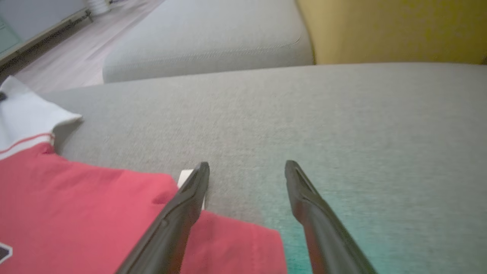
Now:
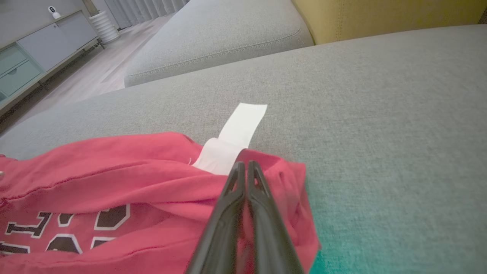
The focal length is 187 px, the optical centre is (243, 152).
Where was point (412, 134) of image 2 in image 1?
[414, 225]
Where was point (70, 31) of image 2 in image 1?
[56, 0]
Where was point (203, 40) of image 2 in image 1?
[194, 37]
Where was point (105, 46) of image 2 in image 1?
[94, 19]
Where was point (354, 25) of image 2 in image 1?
[359, 45]
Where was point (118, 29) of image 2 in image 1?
[110, 1]
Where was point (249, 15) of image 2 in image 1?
[247, 13]
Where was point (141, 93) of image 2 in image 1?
[110, 101]
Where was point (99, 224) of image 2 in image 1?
out of view
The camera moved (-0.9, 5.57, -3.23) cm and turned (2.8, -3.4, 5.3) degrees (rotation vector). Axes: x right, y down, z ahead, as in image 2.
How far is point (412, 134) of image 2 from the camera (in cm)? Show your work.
Same point in image 1: (414, 225)
Lens distortion: too large to triangulate
Depth ~ 13.9 cm
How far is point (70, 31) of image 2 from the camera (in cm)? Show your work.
Same point in image 1: (56, 0)
Lens distortion: too large to triangulate
Depth ~ 207.7 cm
